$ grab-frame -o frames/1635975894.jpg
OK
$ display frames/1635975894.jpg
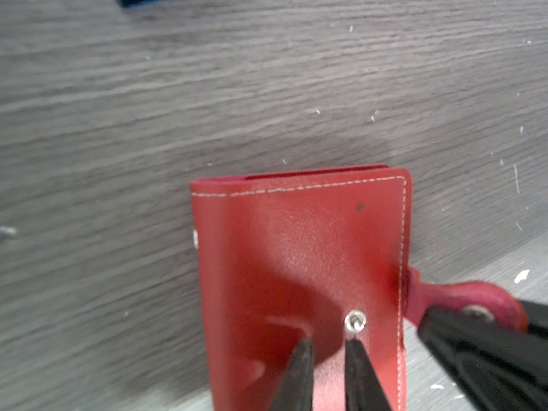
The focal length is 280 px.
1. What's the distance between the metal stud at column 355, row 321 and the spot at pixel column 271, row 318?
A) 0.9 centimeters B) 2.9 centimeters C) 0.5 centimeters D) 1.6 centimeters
B
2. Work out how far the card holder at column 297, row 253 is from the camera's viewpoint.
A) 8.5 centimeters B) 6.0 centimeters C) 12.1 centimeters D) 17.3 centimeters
A
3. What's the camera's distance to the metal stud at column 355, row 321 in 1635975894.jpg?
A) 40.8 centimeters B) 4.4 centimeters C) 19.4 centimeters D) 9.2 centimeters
D
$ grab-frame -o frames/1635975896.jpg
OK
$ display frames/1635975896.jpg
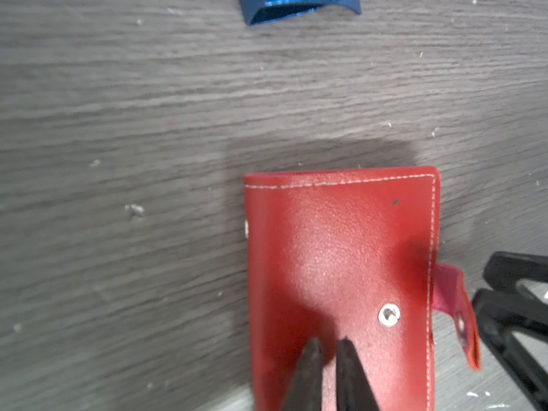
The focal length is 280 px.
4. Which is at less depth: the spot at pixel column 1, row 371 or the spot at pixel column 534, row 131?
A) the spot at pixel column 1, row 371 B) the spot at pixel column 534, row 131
A
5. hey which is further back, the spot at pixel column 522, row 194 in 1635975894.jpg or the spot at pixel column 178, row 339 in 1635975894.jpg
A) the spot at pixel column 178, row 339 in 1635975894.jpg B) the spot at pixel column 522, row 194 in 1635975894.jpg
B
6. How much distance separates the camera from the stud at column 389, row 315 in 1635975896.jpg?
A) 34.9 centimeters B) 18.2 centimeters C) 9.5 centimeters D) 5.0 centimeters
C
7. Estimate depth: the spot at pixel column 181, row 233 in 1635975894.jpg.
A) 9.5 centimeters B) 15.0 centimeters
A
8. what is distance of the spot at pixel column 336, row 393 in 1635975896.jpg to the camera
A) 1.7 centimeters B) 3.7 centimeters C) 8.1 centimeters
C
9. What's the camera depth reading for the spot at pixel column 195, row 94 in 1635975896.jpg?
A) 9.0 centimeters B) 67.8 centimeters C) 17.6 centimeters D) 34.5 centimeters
A
